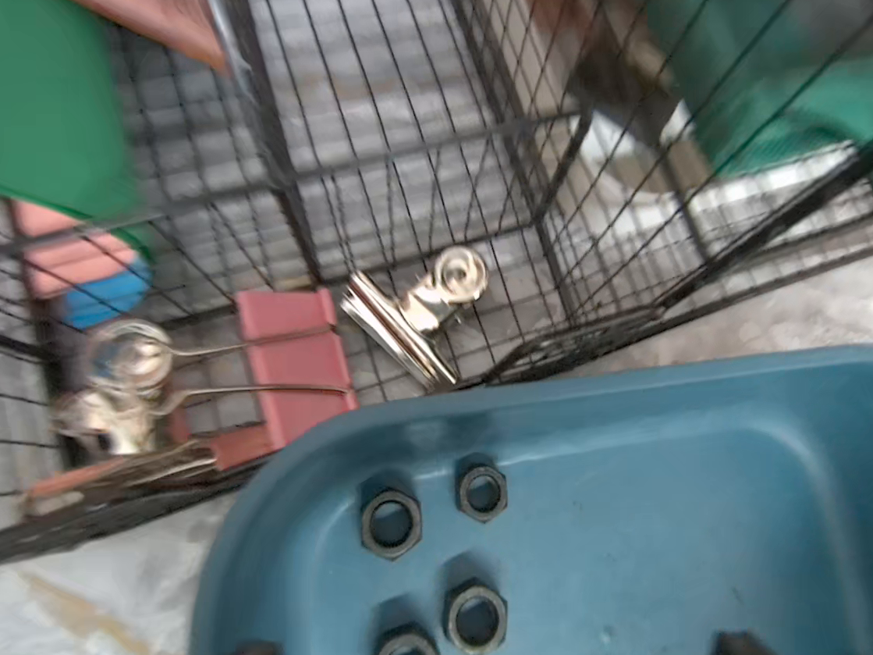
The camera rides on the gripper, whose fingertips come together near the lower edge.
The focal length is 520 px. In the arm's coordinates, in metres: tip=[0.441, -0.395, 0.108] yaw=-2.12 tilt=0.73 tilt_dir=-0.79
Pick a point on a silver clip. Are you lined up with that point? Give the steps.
Silver clip: at (417, 312)
Spot straight below the gripper: (440, 574)
Gap right in the picture ≈ -0.012 m
Gap up in the picture ≈ 0.085 m
Picture right, in the arm's axes = (cos(yaw), sin(yaw)) = (cos(-2.12), sin(-2.12)) = (-0.522, -0.853)
Picture up, in the arm's axes = (-sin(yaw), cos(yaw)) = (0.853, -0.522)
Move = gap right × picture right + gap up × picture up = -0.012 × (-0.522, -0.853) + 0.085 × (0.853, -0.522) = (0.079, -0.034) m
Target = tip + move = (0.441, -0.395) + (0.079, -0.034) = (0.520, -0.429) m
Length of the move = √(0.079² + (-0.034)²) = 0.086 m
Lined up (within 0.02 m)? 0.086 ≥ 0.02, so no
